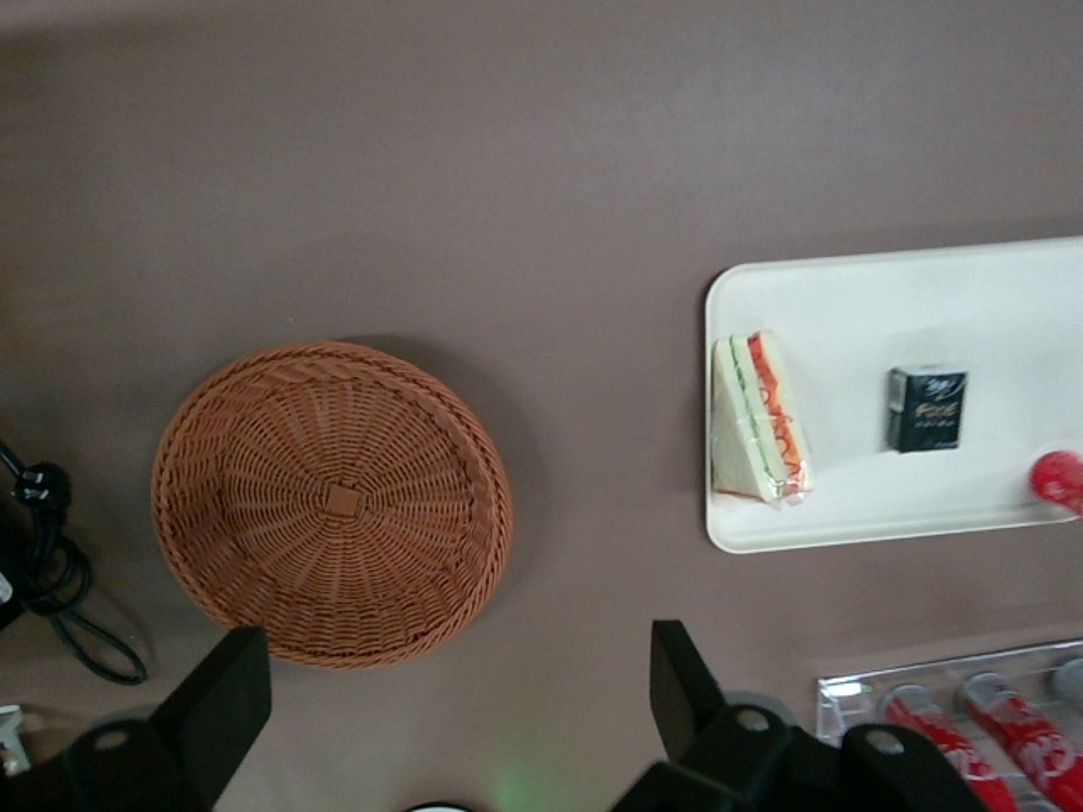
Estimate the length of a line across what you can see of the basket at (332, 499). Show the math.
Real span ≈ 28.8 cm
Edge pixels: (177, 416), (491, 593)
Span in pixels = √((491 - 177)² + (593 - 416)²) = 360 px
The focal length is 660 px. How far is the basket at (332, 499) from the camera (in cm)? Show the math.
Distance from the camera = focal length · real span / span in pixels = 660 · 28.8 / 360 = 52.8 cm
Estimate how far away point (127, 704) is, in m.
0.640
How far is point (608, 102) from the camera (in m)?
0.504
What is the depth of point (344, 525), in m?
0.584
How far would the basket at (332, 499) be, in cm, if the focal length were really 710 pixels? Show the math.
Distance from the camera = focal length · real span / span in pixels = 710 · 28.8 / 360 = 56.8 cm
